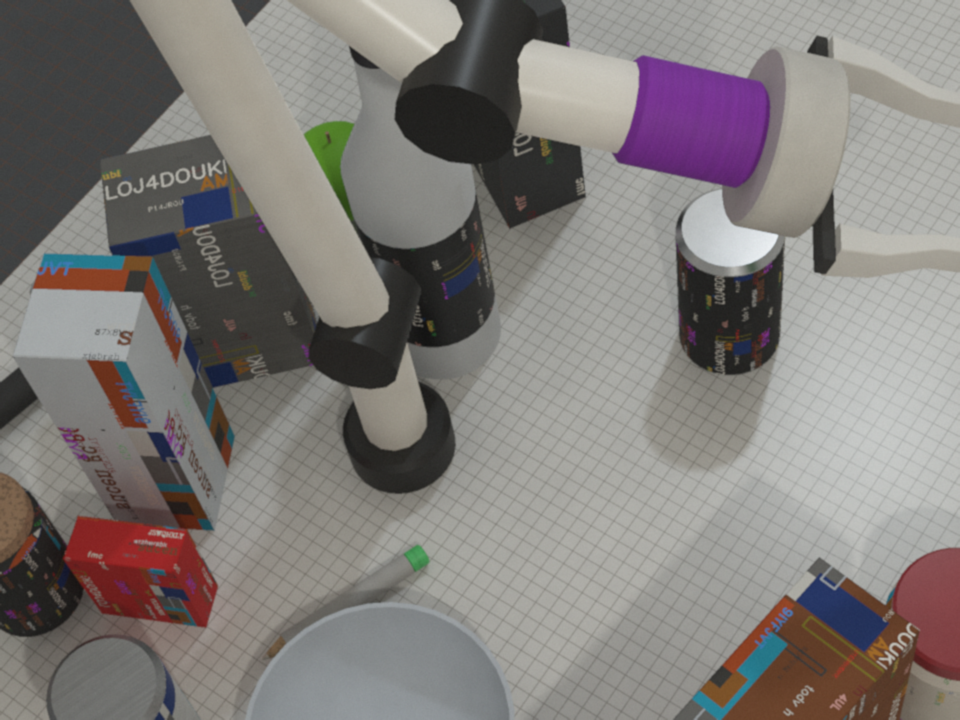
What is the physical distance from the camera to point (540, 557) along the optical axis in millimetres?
1125

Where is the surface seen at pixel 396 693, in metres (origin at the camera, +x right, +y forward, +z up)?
(-0.050, 1.082, -0.199)

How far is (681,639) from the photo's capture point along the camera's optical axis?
3.560 feet

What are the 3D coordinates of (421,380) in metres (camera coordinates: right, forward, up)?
(-0.039, 1.203, -0.014)

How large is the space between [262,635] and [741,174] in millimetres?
483

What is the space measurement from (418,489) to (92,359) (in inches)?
9.93

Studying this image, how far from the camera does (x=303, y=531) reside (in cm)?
115.3

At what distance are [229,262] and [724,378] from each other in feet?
1.076

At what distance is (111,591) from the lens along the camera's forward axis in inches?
43.36

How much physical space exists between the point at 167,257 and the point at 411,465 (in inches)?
7.78

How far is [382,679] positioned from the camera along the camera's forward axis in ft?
3.553

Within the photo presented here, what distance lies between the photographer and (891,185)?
1244 millimetres

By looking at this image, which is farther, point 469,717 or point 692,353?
point 692,353

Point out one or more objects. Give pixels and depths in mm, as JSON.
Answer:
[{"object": "marker", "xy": [359, 593], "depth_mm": 1110}]

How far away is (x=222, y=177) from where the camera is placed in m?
1.092

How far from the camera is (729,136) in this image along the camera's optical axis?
2.550 feet

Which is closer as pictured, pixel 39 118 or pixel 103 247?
pixel 103 247
